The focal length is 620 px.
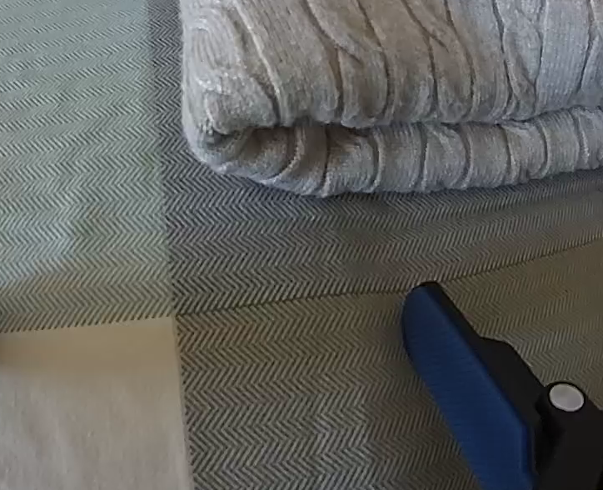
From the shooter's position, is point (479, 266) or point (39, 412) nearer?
point (39, 412)

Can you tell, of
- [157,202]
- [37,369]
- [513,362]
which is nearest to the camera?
[513,362]

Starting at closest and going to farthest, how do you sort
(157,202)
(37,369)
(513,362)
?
(513,362) → (37,369) → (157,202)

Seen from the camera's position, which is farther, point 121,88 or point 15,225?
point 121,88

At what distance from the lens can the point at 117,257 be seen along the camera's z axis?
0.123 metres

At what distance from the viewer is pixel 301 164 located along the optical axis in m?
0.128

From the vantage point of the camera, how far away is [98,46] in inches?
6.16

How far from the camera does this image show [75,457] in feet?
0.329

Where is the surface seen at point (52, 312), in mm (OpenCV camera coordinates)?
(-53, 16, 115)

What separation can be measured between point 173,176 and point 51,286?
41 mm

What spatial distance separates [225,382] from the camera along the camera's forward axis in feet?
0.374

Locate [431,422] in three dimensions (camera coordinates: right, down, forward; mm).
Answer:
(29, 39, 118)

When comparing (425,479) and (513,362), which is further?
(425,479)

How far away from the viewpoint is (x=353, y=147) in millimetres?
133

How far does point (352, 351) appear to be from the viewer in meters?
0.122

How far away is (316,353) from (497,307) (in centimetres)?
5.3

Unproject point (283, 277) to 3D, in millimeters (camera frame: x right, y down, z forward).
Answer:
(-4, 7, 128)

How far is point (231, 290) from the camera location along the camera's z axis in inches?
4.89

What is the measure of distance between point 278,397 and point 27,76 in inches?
4.51

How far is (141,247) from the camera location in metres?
0.126

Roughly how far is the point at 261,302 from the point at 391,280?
0.108ft

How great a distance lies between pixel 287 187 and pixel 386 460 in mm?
66
